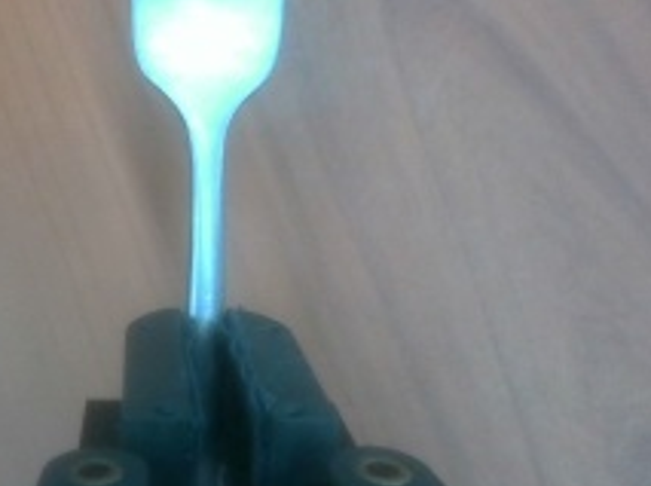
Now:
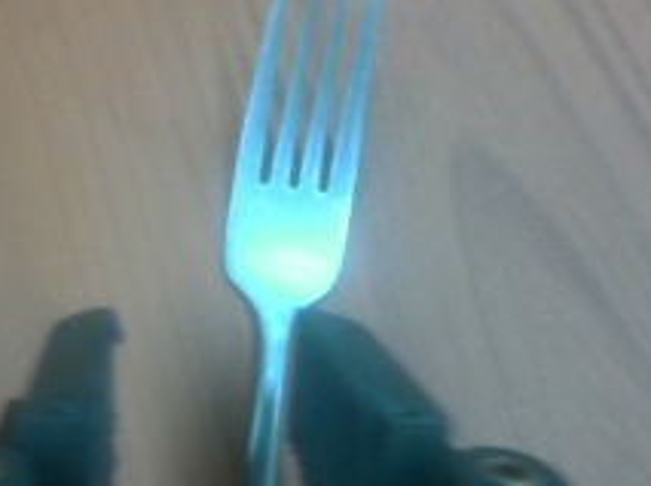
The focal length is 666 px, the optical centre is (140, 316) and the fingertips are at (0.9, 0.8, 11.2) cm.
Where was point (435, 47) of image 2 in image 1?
out of view
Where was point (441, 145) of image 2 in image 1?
out of view
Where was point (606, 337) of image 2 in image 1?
[555, 134]
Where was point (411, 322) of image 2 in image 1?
[347, 149]
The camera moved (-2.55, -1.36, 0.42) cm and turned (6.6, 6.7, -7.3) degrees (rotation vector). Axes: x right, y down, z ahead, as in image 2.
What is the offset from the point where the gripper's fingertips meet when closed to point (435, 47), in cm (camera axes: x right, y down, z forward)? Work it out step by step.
In image 1: out of view, so can't triangulate
Depth by eye ≈ 14.0 cm
Right of the camera = (x − centre x) × depth / focal length = (435 − 140) × 14.0 / 666 = 6.2 cm
Down from the camera = (y − centre y) × depth / focal length = (47 − 316) × 14.0 / 666 = -5.7 cm
From the fingertips = (right, down, depth) − fingertips = (6.2, -5.7, 14.0) − (0.9, 0.8, 11.2) = (5.3, -6.5, 2.8) cm
Would the fingertips close on that exact spot? no
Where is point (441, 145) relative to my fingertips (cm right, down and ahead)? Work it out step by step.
In image 1: out of view, so can't triangulate
Depth by eye ≈ 13.5 cm
Right of the camera = (x − centre x) × depth / focal length = (441 − 140) × 13.5 / 666 = 6.1 cm
Down from the camera = (y − centre y) × depth / focal length = (145 − 316) × 13.5 / 666 = -3.5 cm
From the fingertips = (right, down, depth) − fingertips = (6.1, -3.5, 13.5) − (0.9, 0.8, 11.2) = (5.2, -4.3, 2.3) cm
Would the fingertips close on that exact spot? no
